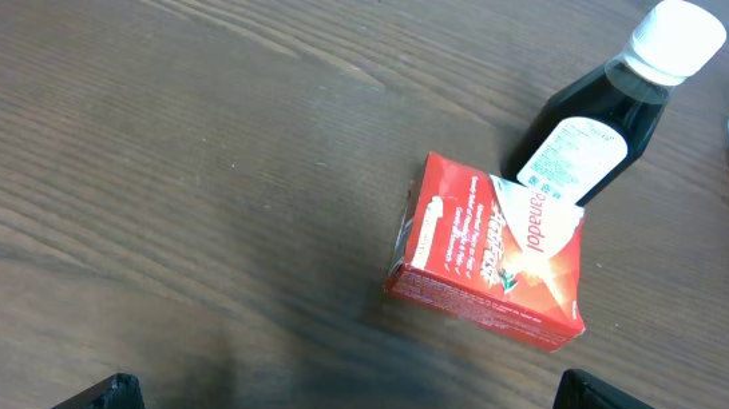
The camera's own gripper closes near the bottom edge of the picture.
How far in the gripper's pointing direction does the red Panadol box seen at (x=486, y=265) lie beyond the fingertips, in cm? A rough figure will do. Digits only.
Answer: 10
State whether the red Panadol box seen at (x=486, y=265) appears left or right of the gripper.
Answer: right
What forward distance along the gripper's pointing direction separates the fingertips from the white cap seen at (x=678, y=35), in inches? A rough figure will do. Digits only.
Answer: 5
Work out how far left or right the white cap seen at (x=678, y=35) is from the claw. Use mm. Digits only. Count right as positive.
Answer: 138
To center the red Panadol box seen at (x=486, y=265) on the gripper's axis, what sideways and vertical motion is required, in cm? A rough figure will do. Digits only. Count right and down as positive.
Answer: (7, 2)
